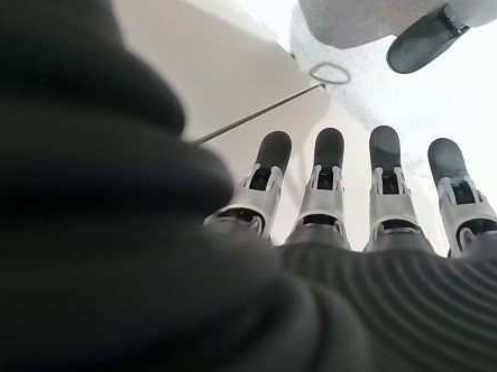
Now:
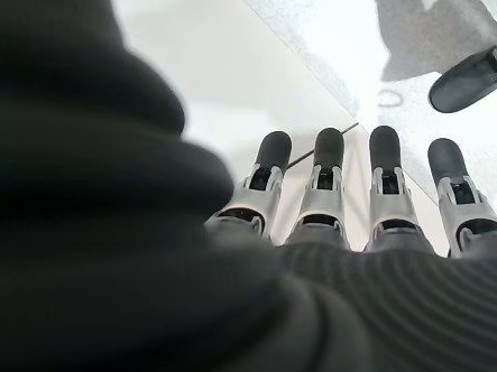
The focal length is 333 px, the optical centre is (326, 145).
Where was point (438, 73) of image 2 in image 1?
[394, 36]
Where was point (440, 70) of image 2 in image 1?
[396, 32]
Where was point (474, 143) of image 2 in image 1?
[430, 104]
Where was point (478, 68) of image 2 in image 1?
[432, 28]
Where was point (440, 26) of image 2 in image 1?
out of view
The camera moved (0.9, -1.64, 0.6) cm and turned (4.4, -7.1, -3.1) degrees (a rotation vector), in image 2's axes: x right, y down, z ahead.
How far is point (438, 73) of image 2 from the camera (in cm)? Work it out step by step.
In image 1: (394, 36)
Lens distortion: small
Corrected for the turn = (394, 36) rotated by (-4.4, 7.1, 3.1) degrees = (442, 65)
Disparity in y = 65 − 73 = -8 px, too small to triangulate
Depth by eye ≈ 52.3 cm
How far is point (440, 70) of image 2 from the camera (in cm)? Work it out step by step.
In image 1: (396, 32)
Lens distortion: small
Corrected for the turn = (396, 32) rotated by (-4.4, 7.1, 3.1) degrees = (444, 62)
Disparity in y = 62 − 70 = -8 px, too small to triangulate
Depth by eye ≈ 52.1 cm
